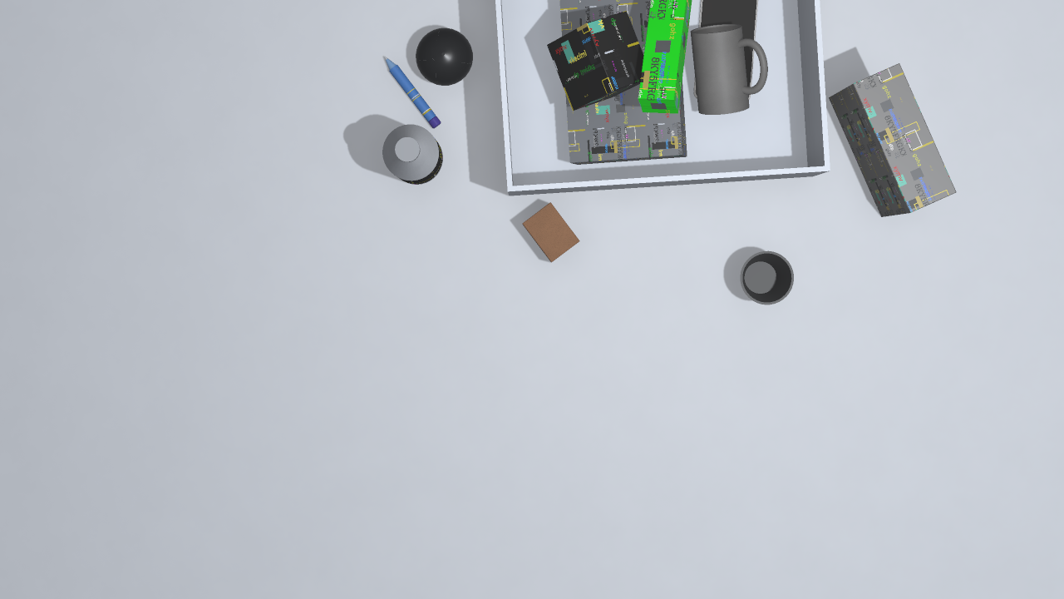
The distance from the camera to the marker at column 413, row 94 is 2.90 metres.
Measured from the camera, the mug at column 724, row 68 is 2.83 metres away.
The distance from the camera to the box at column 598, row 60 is 2.73 metres.
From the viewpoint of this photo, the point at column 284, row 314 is 2.92 metres away.
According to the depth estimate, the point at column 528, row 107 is 2.91 metres from the camera.
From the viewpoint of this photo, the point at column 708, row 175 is 2.74 metres away.
